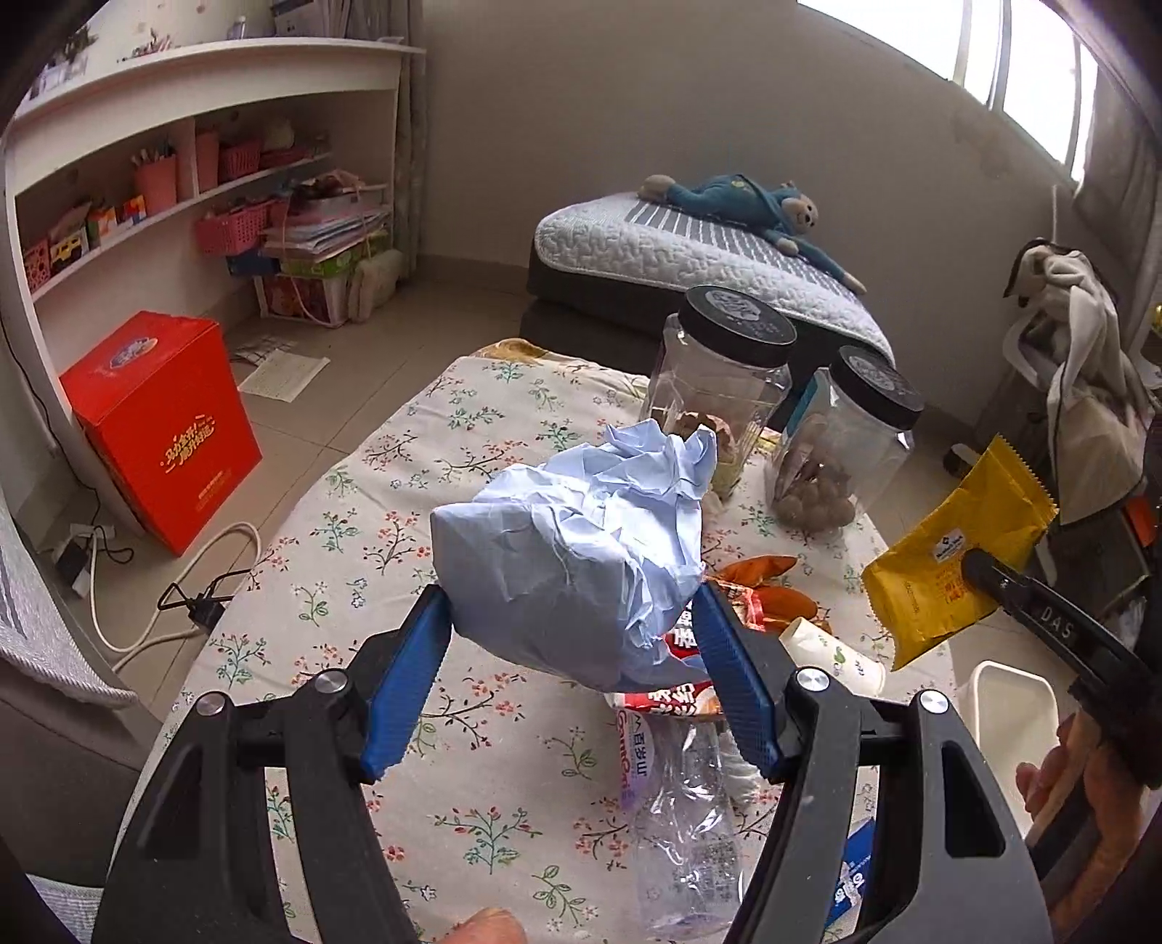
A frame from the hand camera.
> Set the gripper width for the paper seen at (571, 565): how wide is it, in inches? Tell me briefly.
Looks like 2.7in.
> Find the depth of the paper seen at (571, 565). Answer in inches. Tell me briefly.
Estimated at 3.8in.
